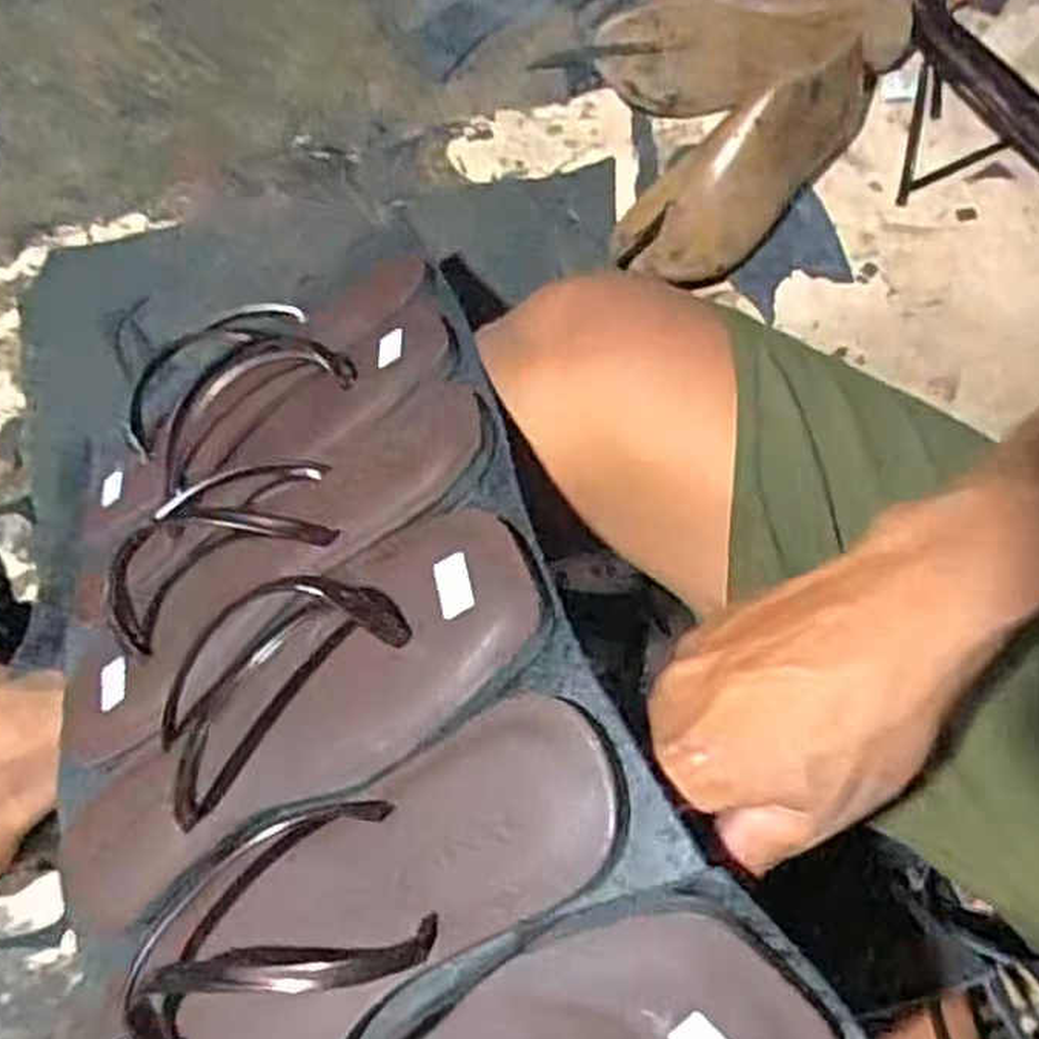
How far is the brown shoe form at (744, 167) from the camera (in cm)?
65.4
